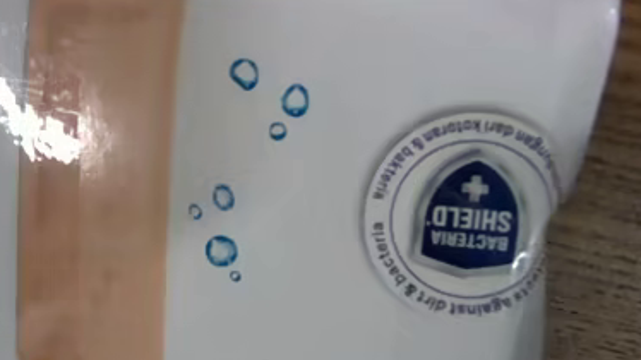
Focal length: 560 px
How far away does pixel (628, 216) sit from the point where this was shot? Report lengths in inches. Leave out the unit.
4

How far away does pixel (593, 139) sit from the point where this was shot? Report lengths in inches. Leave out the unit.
4

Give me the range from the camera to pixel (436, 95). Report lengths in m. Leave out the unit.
0.06

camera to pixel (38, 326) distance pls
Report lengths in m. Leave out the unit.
0.07

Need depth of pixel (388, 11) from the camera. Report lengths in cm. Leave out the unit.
6

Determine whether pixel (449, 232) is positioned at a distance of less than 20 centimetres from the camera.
yes

